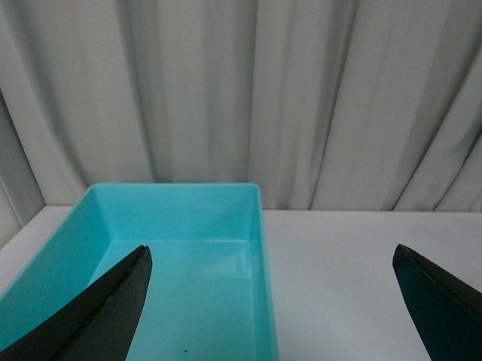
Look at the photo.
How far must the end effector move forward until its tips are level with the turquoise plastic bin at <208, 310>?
6.5 in
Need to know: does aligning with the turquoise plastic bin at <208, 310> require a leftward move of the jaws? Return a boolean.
True
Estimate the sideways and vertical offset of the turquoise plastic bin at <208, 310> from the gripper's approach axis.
1.9 in left, 9.8 in down
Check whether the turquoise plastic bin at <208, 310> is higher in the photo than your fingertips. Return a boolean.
False
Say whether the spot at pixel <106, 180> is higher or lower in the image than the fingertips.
Higher
